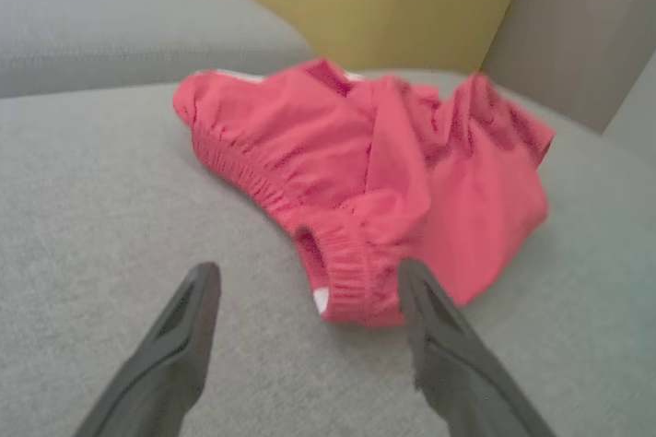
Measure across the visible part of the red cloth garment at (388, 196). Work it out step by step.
Actual span ≈ 17.4 cm
Endpoints: (229, 181), (547, 212)
Span in pixels = sqrt((547 - 229)^2 + (212 - 181)^2) = 320 px
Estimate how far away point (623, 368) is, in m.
0.221
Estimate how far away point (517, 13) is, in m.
0.791
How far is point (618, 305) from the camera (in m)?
0.258
